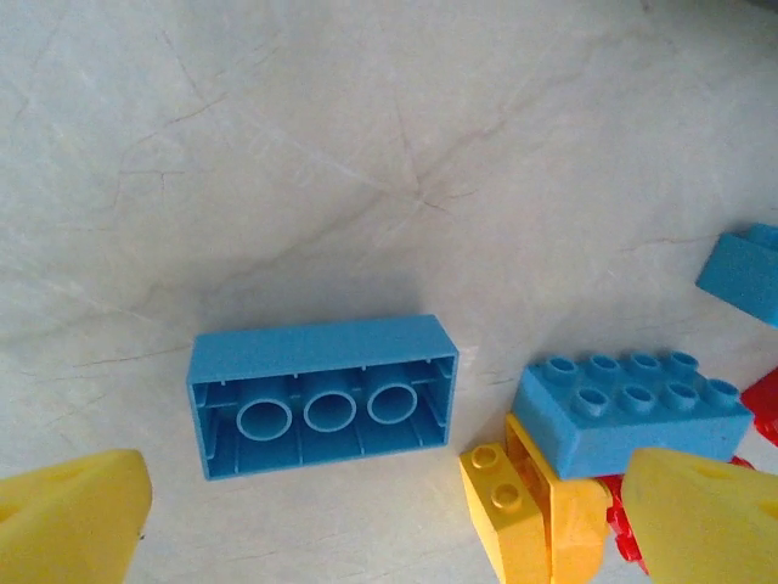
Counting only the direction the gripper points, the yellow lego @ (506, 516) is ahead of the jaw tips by 3 cm.
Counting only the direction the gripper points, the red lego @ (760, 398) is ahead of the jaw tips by 8 cm.
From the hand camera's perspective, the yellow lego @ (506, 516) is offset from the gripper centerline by 5 cm down.
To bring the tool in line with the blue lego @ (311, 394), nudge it left.
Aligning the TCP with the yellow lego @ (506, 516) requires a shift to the right.
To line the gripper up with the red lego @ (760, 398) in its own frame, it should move 15 cm to the right and 5 cm down.
